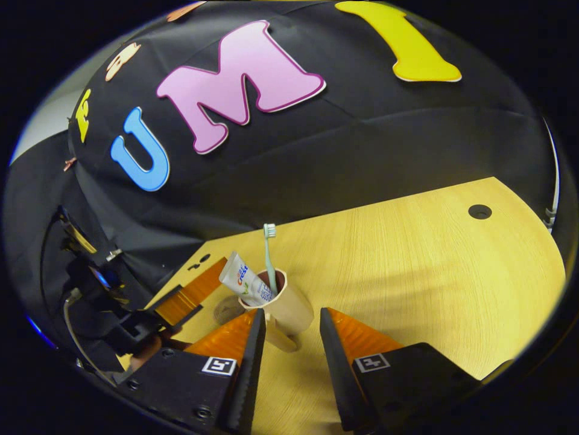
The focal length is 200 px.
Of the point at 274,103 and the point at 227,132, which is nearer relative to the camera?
the point at 274,103

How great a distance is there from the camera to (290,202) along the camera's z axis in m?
0.51

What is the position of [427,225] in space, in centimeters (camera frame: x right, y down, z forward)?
(25.8, 1.5, 29.6)

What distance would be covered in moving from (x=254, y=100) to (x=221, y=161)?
196 millimetres

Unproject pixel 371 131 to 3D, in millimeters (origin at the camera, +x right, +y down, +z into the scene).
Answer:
(163, -194, 327)

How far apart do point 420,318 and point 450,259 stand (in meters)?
0.11

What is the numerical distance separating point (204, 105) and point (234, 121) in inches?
3.85

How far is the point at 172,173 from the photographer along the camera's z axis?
51.1 cm

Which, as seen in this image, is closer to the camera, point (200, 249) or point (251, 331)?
point (251, 331)

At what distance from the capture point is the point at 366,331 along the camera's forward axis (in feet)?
0.31

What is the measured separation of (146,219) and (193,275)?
0.40 m

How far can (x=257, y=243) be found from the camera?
573 mm

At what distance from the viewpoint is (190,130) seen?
1.317 feet

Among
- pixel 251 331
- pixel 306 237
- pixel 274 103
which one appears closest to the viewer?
pixel 251 331

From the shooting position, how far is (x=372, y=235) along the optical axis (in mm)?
358

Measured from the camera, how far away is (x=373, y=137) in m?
0.34

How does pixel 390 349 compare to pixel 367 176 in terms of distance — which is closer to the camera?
pixel 390 349

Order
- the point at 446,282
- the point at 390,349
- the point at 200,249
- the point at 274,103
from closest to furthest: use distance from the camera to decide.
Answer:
the point at 390,349 < the point at 446,282 < the point at 274,103 < the point at 200,249

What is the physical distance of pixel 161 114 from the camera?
0.37 meters

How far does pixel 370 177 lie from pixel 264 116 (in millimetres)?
274

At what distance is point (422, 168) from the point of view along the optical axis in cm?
34.6

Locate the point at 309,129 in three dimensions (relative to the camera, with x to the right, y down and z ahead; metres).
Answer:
(0.041, -0.202, 0.357)

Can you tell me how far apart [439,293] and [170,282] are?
0.81m
